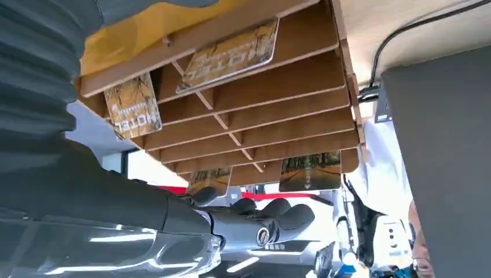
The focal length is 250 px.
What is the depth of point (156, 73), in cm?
20.3
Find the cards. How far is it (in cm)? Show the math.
Location: (228, 56)
Edge pixels: (181, 76), (276, 39)
Apparent size = √((276 − 181)² + (76 − 39)²) = 102 px
True size ≈ 5.5 cm
Depth = focal length × true size ÷ apparent size = 250 × 5.5 ÷ 102 = 13.5 cm
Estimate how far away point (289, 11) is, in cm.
12.8
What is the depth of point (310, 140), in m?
0.227
